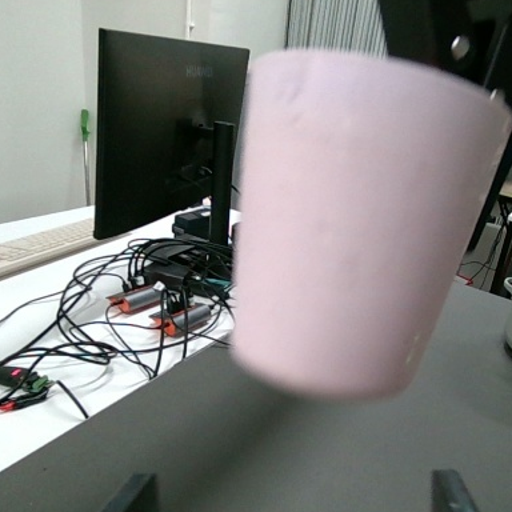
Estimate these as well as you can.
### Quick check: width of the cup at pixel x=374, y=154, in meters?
0.062 m

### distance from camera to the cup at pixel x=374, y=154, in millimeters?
120 mm

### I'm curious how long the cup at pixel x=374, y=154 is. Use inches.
3.4 in

